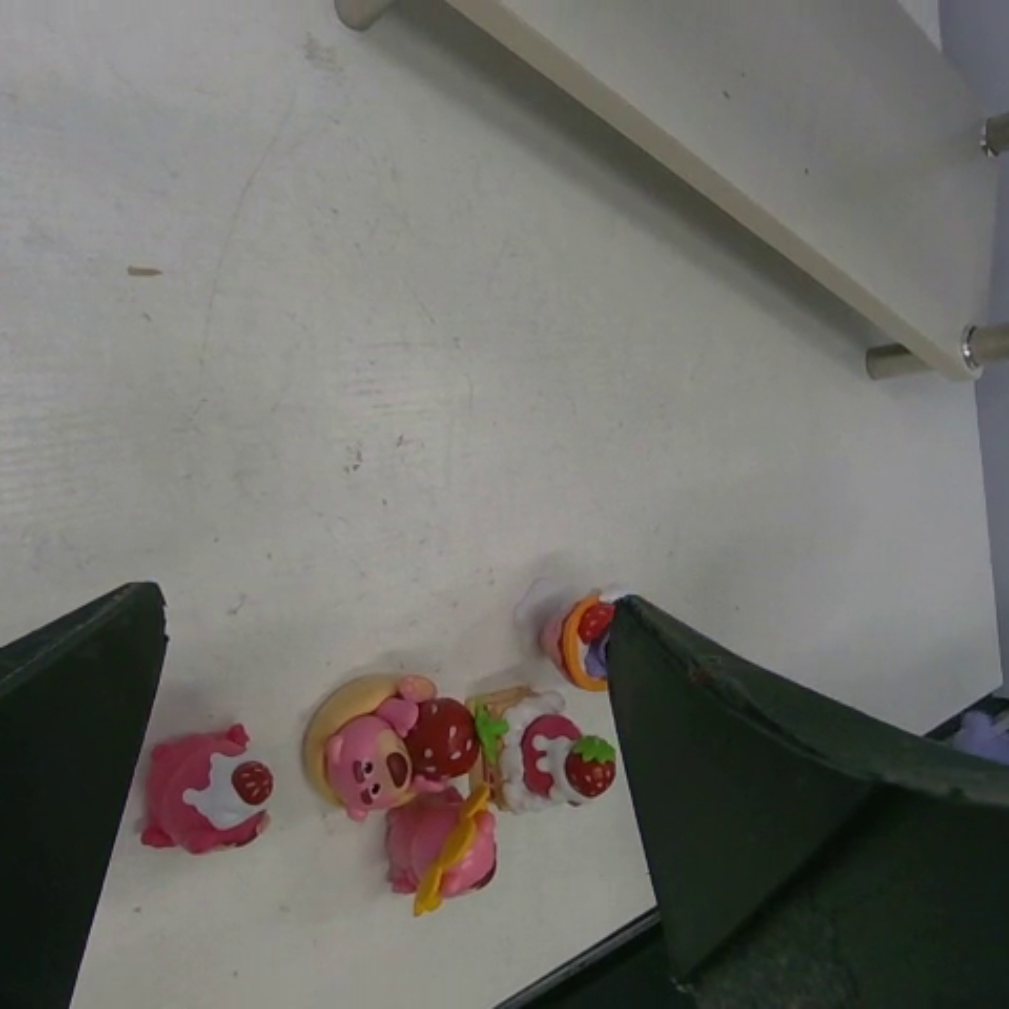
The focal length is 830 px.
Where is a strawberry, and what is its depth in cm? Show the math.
Location: (589, 768)
Endpoints: (571, 786), (610, 747)
Size in pixels = √((610 - 571)² + (786 - 747)²) = 55 px
Physical size ≈ 2.2 cm
Depth = focal length × physical size / size in pixels = 830 × 2.2 / 55 = 33.2 cm
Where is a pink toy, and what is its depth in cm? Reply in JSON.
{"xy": [440, 835], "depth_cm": 32.3}
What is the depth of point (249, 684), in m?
0.32
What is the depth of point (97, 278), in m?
0.29
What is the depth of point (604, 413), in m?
0.44
